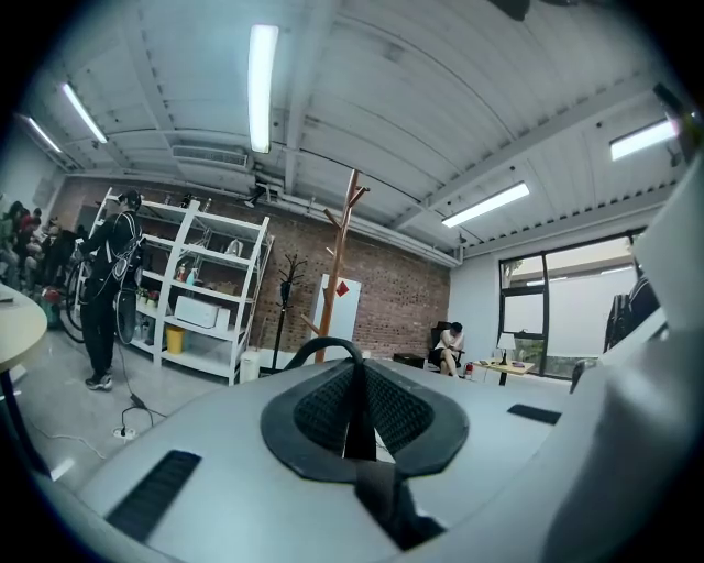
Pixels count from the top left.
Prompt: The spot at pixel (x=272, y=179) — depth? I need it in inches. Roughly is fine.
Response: 73 in

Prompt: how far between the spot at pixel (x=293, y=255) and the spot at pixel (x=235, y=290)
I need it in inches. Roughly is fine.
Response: 37 in

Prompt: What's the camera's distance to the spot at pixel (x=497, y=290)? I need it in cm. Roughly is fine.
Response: 250 cm

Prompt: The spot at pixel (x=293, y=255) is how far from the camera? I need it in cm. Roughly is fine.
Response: 225 cm

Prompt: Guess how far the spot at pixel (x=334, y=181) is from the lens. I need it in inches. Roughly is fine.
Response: 80 in

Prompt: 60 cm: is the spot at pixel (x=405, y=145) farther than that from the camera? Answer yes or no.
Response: Yes

